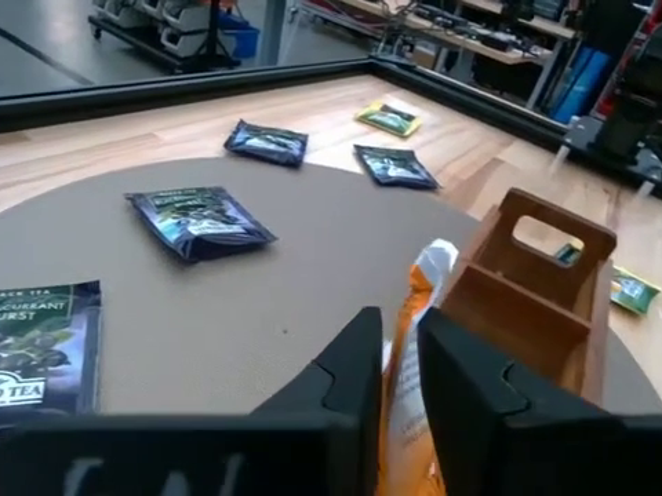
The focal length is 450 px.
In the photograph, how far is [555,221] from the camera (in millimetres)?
260

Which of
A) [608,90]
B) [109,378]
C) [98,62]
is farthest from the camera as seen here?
[98,62]

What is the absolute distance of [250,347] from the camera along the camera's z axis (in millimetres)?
211

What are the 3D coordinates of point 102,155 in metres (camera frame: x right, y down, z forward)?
(-0.160, -0.065, 0.325)

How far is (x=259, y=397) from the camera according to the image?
19.0cm

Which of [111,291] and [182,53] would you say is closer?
[111,291]

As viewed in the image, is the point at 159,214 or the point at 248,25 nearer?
the point at 159,214

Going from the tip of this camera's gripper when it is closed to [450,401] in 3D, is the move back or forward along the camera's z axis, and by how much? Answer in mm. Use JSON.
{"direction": "back", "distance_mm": 31}

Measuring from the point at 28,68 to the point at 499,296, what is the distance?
3.031 m

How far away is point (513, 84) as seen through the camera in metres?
3.324

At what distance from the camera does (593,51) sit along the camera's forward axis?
3085mm

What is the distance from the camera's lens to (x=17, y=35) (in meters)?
2.841

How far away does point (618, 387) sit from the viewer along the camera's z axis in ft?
0.786

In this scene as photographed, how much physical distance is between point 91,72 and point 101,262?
289.2 cm

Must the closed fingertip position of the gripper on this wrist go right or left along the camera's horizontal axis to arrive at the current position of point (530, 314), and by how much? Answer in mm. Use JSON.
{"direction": "right", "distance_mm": 79}

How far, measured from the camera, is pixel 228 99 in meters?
0.465

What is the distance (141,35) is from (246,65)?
697mm

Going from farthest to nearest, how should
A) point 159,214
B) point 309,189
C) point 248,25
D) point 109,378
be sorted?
point 248,25
point 309,189
point 159,214
point 109,378

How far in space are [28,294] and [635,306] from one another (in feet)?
1.206

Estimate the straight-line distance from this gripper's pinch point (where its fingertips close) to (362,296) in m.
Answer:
0.150

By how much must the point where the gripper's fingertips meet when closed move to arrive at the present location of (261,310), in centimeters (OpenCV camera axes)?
(-5.3, 1.2, 12.4)

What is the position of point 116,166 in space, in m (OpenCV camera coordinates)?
(-0.147, -0.056, 0.317)

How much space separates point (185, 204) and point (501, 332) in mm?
201

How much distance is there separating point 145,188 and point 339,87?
35.9 centimetres

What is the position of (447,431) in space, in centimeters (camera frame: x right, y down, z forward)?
(2.1, 3.4, 8.0)

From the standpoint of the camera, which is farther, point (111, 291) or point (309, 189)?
point (309, 189)

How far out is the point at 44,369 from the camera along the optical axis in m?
0.176
